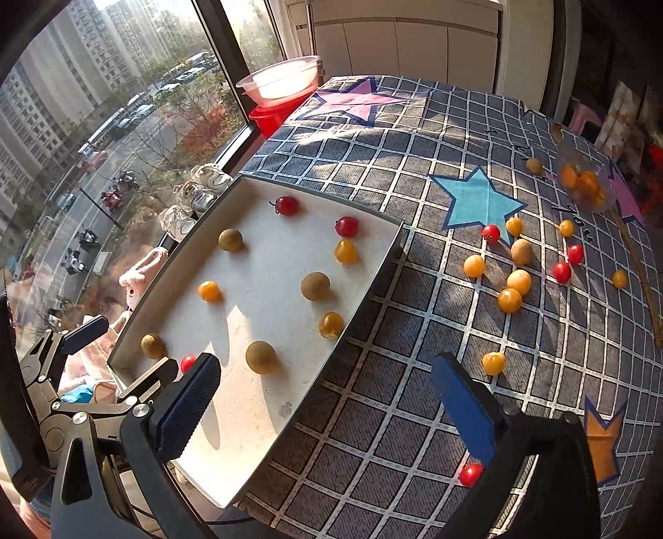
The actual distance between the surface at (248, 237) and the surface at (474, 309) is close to 25 cm.
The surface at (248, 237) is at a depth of 28 cm.
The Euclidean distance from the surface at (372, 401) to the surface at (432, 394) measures 5 cm.
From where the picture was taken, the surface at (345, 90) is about 43 cm away.
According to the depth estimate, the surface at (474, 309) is 20 cm from the camera.
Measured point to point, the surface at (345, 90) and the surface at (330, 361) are 54 cm apart.
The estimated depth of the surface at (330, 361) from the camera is 18 cm.
